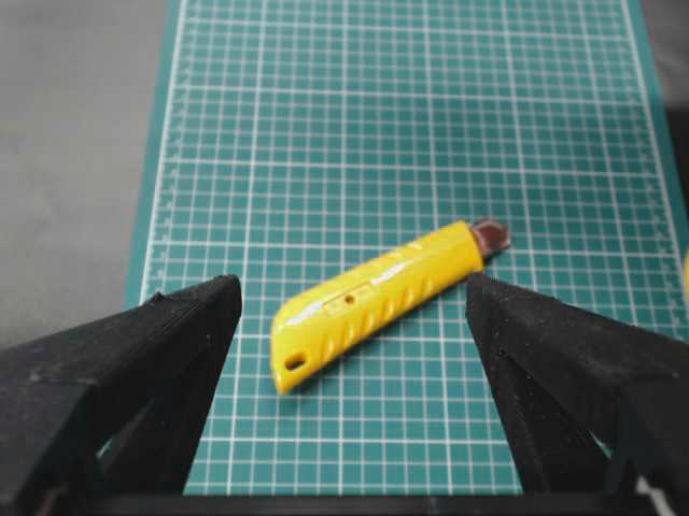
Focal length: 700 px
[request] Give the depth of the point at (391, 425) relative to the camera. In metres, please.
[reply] 0.319 m
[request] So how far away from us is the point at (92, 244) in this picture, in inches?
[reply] 13.7 in
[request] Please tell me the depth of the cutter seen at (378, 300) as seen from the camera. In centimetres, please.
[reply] 32.3 cm
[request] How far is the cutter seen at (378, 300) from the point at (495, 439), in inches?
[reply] 3.3 in
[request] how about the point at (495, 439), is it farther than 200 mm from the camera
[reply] Yep
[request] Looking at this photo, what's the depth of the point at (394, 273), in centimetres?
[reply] 32.6 cm
